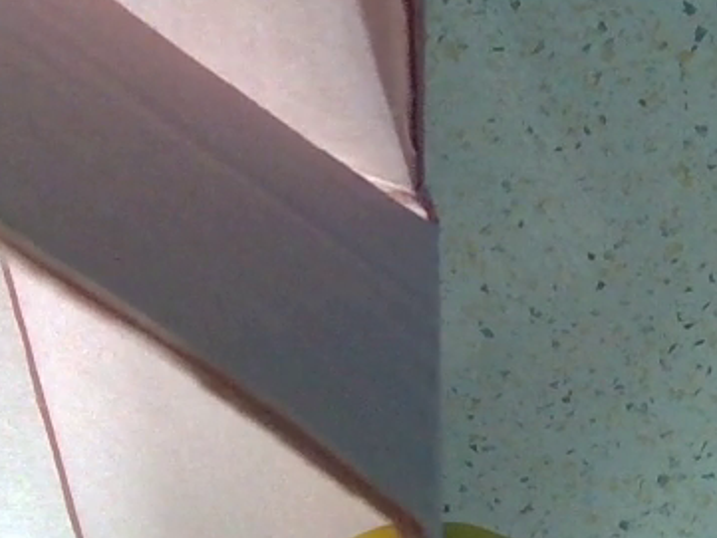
deeper object, the spot at (497, 92) vs the spot at (519, 505)	The spot at (519, 505).
the spot at (680, 276) camera depth	196 mm.
depth reading for the spot at (66, 445)	181 mm.
the spot at (473, 104) range from camera	176 mm.
